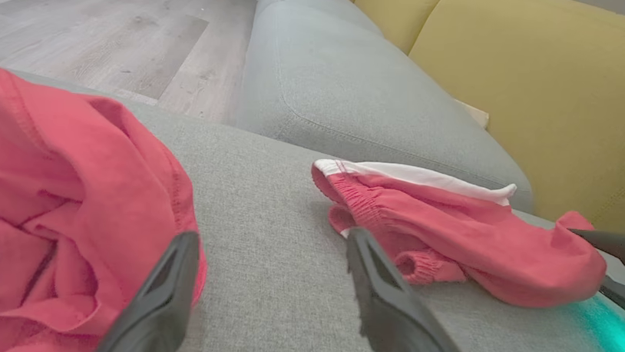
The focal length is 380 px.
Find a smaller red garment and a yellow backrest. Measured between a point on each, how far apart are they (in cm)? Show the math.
Smaller red garment: at (449, 231), depth: about 25.7 cm
Yellow backrest: at (620, 101), depth: about 65.3 cm
Offset across the image: about 55.1 cm
Depth offset = 65.3 - 25.7 = 39.6 cm
Distance = sqrt(offset across the image^2 + depth offset^2) = sqrt(55.1^2 + 39.6^2) = 67.9 cm
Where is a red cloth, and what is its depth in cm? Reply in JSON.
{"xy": [22, 174], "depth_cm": 14.8}
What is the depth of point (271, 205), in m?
0.297
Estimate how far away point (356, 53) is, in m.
0.933
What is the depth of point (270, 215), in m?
0.285
